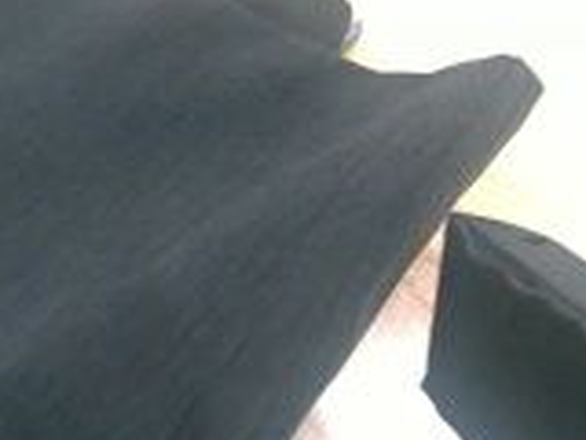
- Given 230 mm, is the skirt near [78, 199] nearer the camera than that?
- yes
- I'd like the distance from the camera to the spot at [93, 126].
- about 16.6 cm
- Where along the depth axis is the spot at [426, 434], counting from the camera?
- about 15.6 cm
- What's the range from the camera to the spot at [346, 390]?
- about 15.3 cm
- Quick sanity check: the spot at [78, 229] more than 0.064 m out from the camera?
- yes
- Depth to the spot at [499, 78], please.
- about 18.0 cm
